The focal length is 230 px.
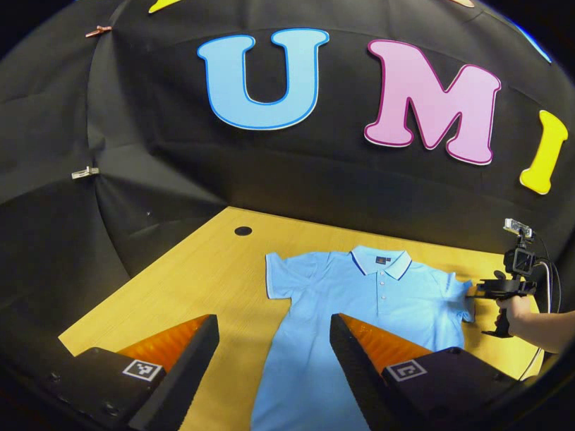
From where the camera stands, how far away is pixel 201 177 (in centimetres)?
68.7

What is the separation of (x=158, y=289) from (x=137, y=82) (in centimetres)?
70.2

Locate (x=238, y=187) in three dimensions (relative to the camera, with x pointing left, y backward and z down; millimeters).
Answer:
(155, -701, -101)

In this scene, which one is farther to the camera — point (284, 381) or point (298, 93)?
point (298, 93)

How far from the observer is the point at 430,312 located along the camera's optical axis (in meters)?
0.366

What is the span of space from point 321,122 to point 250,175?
0.900ft

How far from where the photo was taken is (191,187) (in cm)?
71.4

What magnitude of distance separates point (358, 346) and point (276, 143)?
1.749 feet

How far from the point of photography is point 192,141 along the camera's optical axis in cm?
59.5

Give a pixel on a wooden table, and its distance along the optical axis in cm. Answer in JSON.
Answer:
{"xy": [192, 290], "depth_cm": 43.4}

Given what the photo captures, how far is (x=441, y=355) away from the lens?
66mm

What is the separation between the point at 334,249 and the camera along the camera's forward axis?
0.601 meters

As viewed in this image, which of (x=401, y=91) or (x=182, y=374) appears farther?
(x=401, y=91)

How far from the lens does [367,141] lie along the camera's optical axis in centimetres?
47.7

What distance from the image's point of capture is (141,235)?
27.10 inches

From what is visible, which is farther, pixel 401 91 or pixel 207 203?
pixel 207 203

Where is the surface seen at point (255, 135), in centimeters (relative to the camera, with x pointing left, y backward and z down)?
(8.0, -54.4, -23.0)

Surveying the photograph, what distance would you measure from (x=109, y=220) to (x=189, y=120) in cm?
46.7
